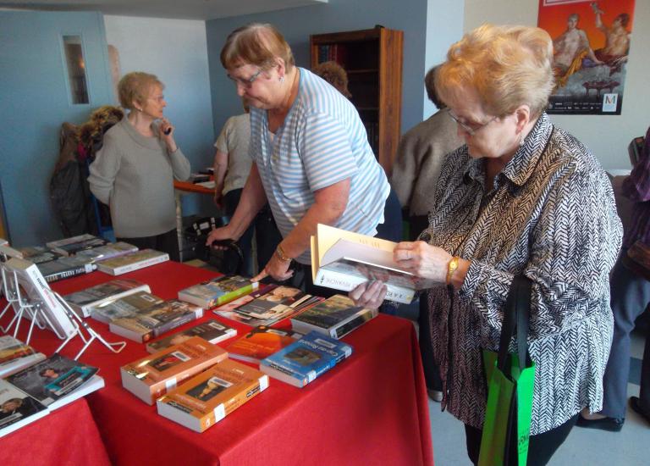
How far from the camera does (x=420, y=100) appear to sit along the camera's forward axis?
4.12 m

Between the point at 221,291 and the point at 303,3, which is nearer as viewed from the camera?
the point at 221,291

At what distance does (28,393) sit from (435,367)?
1.79m

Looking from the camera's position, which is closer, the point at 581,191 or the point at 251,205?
the point at 581,191

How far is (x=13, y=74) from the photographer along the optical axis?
11.7 feet

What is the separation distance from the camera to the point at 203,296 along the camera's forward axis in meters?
1.54

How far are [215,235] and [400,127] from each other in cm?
275

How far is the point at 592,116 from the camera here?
4211 millimetres

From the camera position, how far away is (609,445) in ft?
6.70

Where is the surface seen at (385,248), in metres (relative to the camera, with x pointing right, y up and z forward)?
(0.13, -0.03, 1.07)

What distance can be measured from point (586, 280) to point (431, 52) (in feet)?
11.5

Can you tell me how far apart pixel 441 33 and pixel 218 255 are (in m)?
2.54

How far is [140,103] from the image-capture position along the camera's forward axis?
2.56 meters

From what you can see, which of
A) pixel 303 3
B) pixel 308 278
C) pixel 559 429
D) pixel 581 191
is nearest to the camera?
pixel 581 191

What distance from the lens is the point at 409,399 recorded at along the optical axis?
4.63 feet

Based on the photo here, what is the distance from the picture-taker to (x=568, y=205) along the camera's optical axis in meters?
0.94

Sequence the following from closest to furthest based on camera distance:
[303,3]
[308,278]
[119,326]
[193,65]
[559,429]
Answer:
1. [559,429]
2. [119,326]
3. [308,278]
4. [303,3]
5. [193,65]

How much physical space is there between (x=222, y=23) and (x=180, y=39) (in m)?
0.45

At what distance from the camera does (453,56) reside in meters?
1.02

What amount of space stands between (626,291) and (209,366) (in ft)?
5.91

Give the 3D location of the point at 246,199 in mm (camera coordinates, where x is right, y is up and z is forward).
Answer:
(-308, 131, 1981)

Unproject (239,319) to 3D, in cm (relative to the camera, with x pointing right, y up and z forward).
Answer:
(-25, -25, 144)

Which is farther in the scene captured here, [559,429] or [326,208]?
[326,208]
